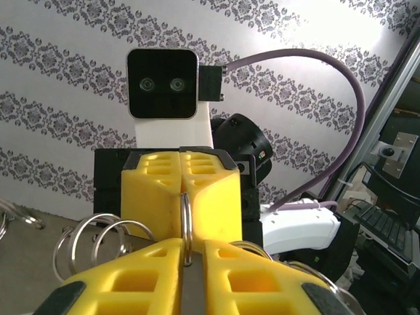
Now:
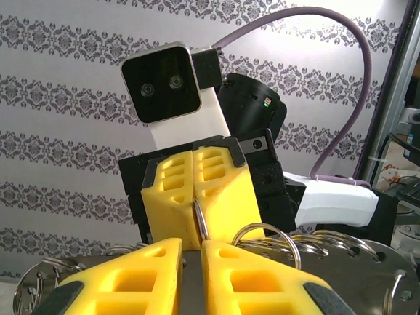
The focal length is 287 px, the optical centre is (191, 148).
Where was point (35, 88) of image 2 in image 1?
[21, 41]
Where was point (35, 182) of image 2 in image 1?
[1, 144]
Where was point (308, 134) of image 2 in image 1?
[289, 148]
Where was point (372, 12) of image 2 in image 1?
[371, 47]
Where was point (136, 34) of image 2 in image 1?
[145, 11]
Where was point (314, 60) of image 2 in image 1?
[311, 78]
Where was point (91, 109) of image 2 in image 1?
[81, 78]
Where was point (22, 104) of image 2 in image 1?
[2, 55]
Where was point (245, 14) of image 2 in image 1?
[259, 18]
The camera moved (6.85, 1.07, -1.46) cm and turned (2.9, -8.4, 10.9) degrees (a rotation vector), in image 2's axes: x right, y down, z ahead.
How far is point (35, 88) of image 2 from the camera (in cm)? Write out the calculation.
Same point in image 1: (21, 41)
Lens distortion: small
Without the rotation = (21, 41) rotated by (-2.9, 8.4, -10.9) degrees = (61, 91)
Shift in x = 61 − 35 = 26 px
Pixels from centre = 61 − 191 = -130 px
Depth = (focal length × move right − pixels from centre × move ahead) / shift = (287 × 6.85 − (-130) × (-1.46)) / 26 = (1965.95 − 189.8) / 26 = 1776.15 / 26 = 68.3 cm
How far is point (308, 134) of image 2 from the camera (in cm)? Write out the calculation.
Same point in image 1: (289, 148)
Lens distortion: small
Without the rotation = (289, 148) rotated by (-2.9, 8.4, -10.9) degrees = (338, 139)
Shift in x = 338 − 308 = 30 px
Pixels from centre = 338 − 191 = 147 px
Depth = (focal length × move right − pixels from centre × move ahead) / shift = (287 × 6.85 − 147 × (-1.46)) / 30 = (1965.95 − (-214.62)) / 30 = 2180.57 / 30 = 72.7 cm
